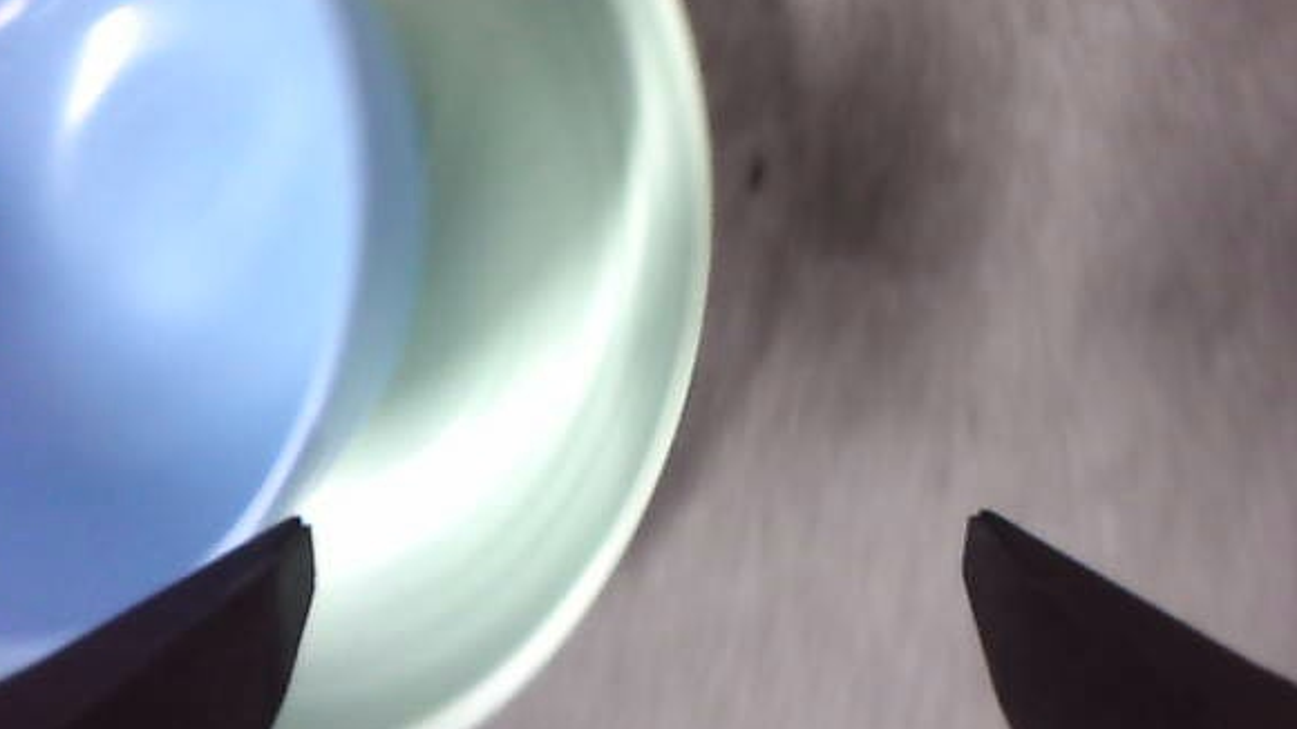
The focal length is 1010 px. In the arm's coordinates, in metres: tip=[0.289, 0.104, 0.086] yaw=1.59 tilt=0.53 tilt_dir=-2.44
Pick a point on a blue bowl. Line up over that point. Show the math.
Blue bowl: at (164, 168)
Spot straight below the gripper: (758, 481)
Gap right in the picture ≈ -0.117 m
Gap up in the picture ≈ 0.058 m
Picture right, in the arm's axes = (cos(yaw), sin(yaw)) = (cos(1.59), sin(1.59)) = (-0.019, 1.000)
Picture up, in the arm's axes = (-sin(yaw), cos(yaw)) = (-1.000, -0.019)
Move = gap right × picture right + gap up × picture up = -0.117 × (-0.019, 1.000) + 0.058 × (-1.000, -0.019) = (-0.056, -0.118) m
Target = tip + move = (0.289, 0.104) + (-0.056, -0.118) = (0.233, -0.014) m
Distance to move = √((-0.056)² + (-0.118)²) = 0.131 m
Lined up to begin with (within 0.02 m)? 0.131 ≥ 0.02, so no
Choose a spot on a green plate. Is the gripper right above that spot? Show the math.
Green plate: at (477, 515)
Spot straight below the gripper: (758, 481)
Gap right in the picture ≈ -0.052 m
Gap up in the picture ≈ -0.008 m
Picture right, in the arm's axes = (cos(yaw), sin(yaw)) = (cos(1.59), sin(1.59)) = (-0.019, 1.000)
Picture up, in the arm's axes = (-sin(yaw), cos(yaw)) = (-1.000, -0.019)
Move = gap right × picture right + gap up × picture up = -0.052 × (-0.019, 1.000) + (-0.008) × (-1.000, -0.019) = (0.009, -0.052) m
Target = tip + move = (0.289, 0.104) + (0.009, -0.052) = (0.298, 0.052) m
Distance to move = √(0.009² + (-0.052)²) = 0.053 m
Lined up (within 0.02 m)? 0.053 ≥ 0.02, so no
